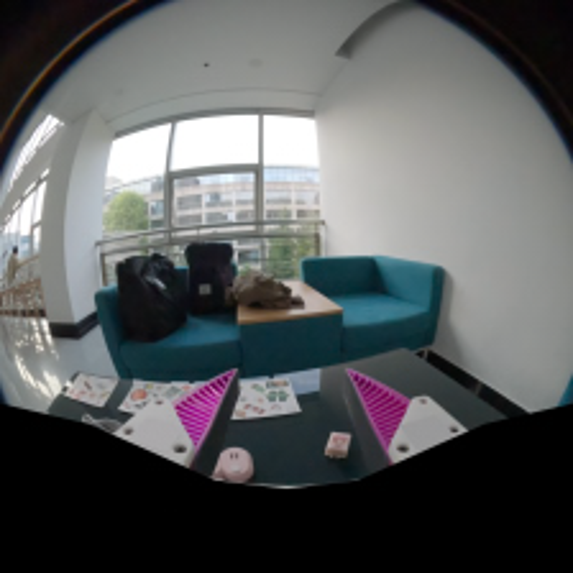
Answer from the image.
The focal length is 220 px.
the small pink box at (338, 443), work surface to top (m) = 0.034
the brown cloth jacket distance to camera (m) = 0.991
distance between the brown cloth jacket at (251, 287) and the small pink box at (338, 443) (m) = 0.769
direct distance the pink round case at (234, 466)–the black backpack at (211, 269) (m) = 1.146
